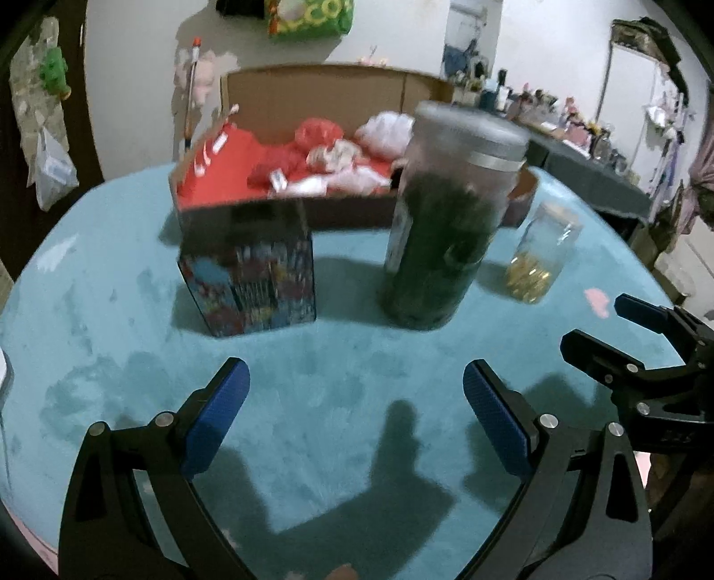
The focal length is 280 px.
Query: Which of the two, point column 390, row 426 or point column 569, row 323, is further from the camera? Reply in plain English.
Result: Point column 569, row 323 is deeper.
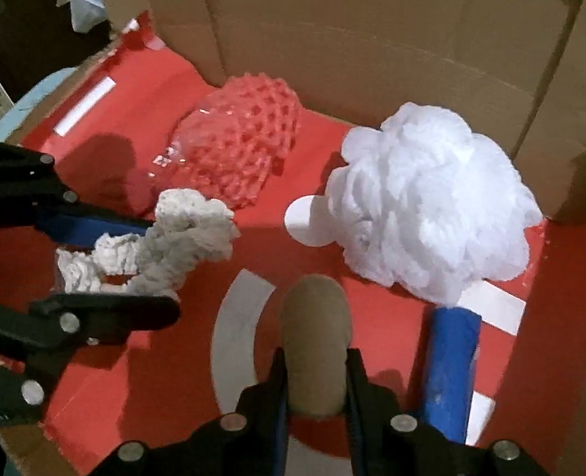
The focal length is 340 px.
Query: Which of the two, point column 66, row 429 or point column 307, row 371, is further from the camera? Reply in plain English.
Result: Point column 66, row 429 is deeper.
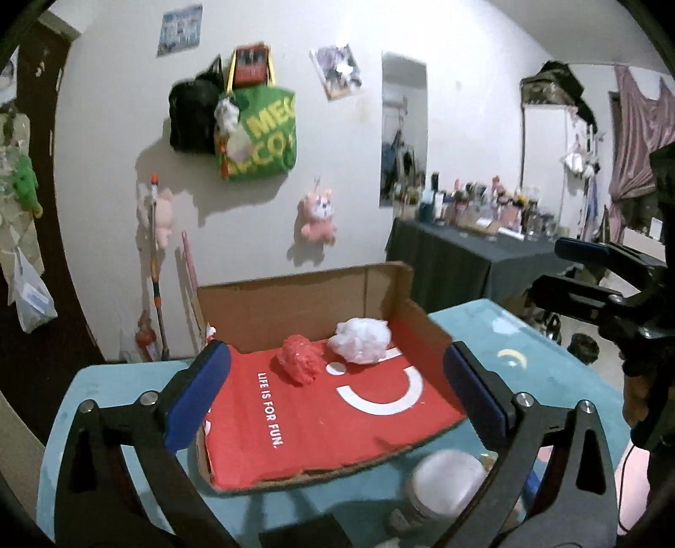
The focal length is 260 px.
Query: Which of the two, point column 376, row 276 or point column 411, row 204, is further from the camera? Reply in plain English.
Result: Point column 411, row 204 is deeper.
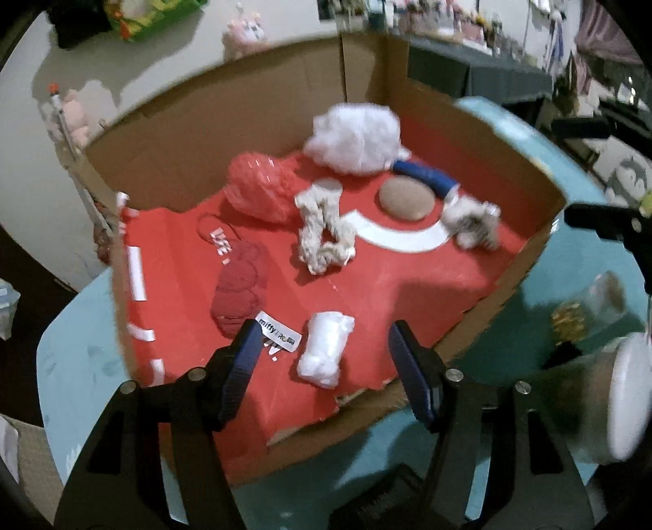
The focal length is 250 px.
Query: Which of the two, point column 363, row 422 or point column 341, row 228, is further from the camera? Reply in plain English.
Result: Point column 341, row 228 is deeper.
